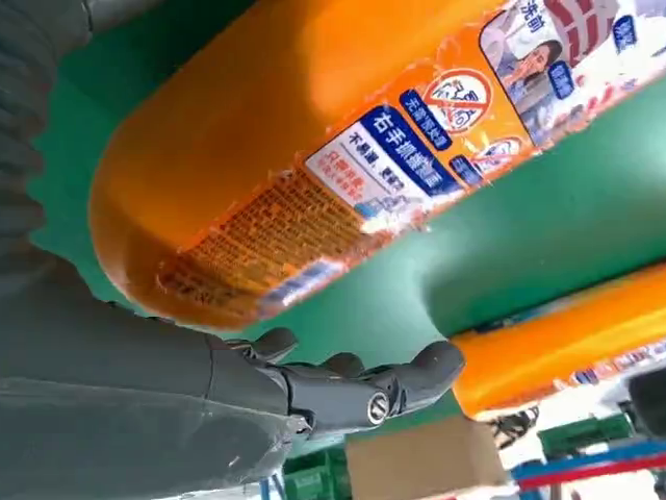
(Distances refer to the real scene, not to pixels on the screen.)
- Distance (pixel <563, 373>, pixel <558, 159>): 19.4 cm.
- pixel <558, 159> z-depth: 22.1 cm.
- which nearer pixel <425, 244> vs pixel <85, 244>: Pixel <85, 244>.
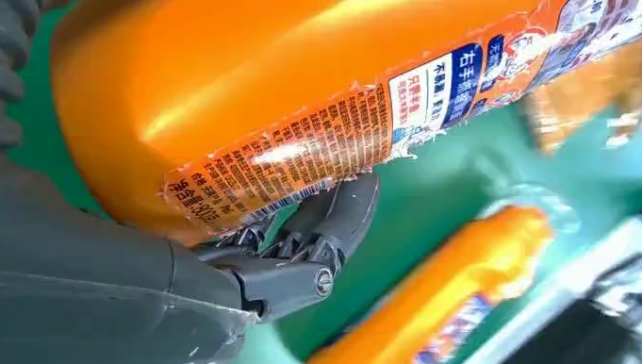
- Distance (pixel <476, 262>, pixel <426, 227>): 5.0 cm.
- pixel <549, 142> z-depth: 38.3 cm.
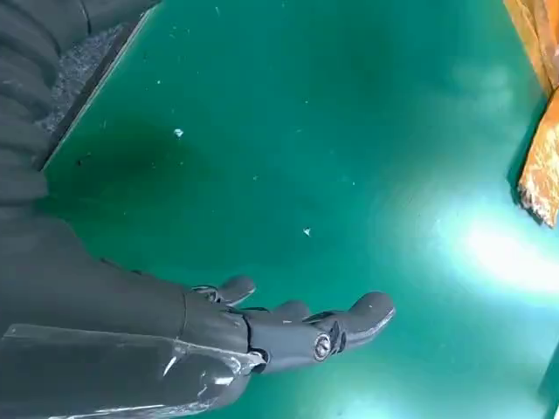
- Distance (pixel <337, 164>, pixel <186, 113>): 9.7 cm.
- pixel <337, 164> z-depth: 23.1 cm.
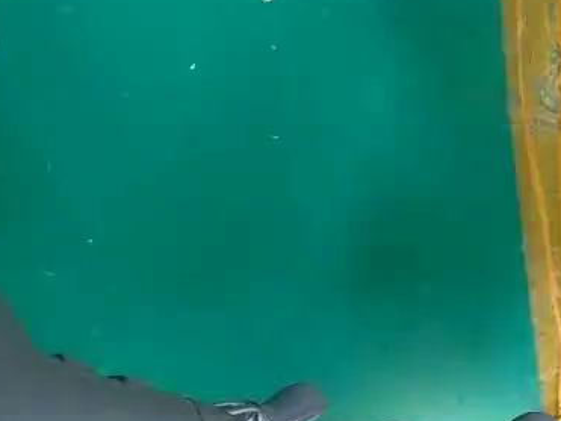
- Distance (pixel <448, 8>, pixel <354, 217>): 9.2 cm.
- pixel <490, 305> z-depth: 33.3 cm.
